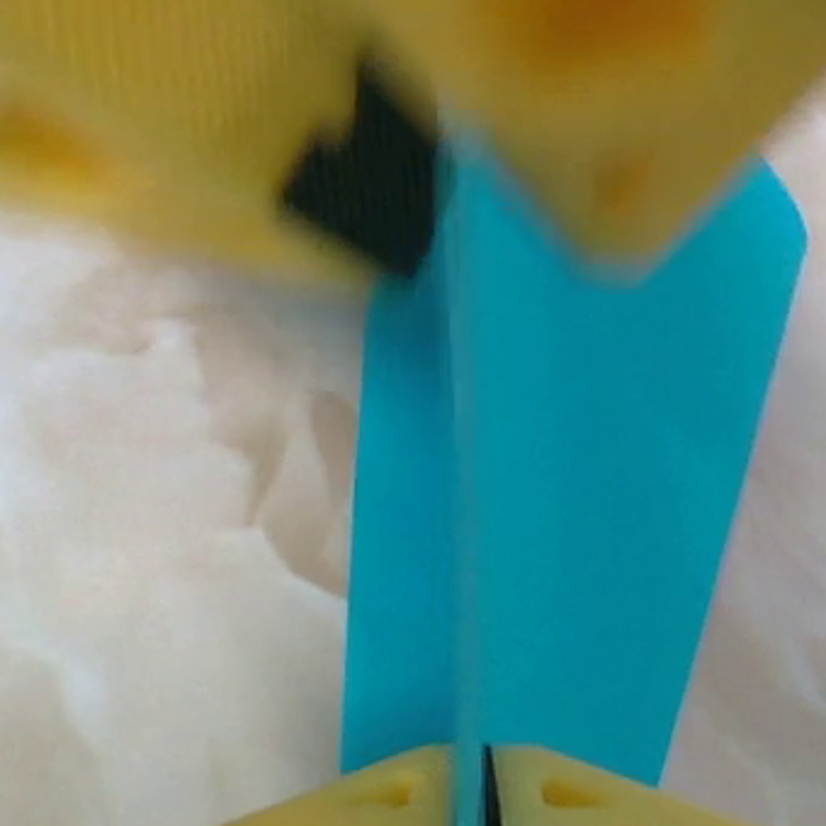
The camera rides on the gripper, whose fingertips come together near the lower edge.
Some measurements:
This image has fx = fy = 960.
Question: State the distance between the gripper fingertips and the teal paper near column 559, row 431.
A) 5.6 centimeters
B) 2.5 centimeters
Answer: A

